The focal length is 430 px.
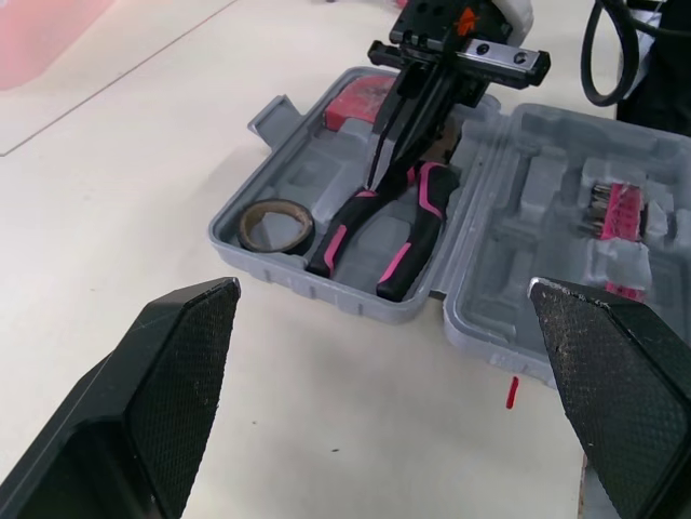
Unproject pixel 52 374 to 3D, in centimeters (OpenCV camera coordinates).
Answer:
(-13.5, 5.4, 19.5)

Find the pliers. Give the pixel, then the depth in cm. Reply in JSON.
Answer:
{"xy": [428, 225], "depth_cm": 22.7}

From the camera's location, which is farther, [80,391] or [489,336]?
[489,336]

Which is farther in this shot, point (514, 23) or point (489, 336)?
point (514, 23)

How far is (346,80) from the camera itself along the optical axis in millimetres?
329

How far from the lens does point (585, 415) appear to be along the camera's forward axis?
0.260ft

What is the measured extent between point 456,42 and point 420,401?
171mm

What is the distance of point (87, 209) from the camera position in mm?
261

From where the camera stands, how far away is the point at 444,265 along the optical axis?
8.49 inches

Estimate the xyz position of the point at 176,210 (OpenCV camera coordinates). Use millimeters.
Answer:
(-102, -28, 259)

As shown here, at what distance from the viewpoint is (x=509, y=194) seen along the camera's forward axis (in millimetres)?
252

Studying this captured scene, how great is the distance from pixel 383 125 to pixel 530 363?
0.476 feet

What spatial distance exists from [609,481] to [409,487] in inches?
4.37

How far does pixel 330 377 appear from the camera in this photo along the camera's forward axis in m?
0.194

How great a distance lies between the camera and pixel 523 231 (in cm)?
24.0

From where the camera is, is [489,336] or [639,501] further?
[489,336]

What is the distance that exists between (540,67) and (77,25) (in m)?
0.428

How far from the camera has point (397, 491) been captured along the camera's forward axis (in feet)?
0.545
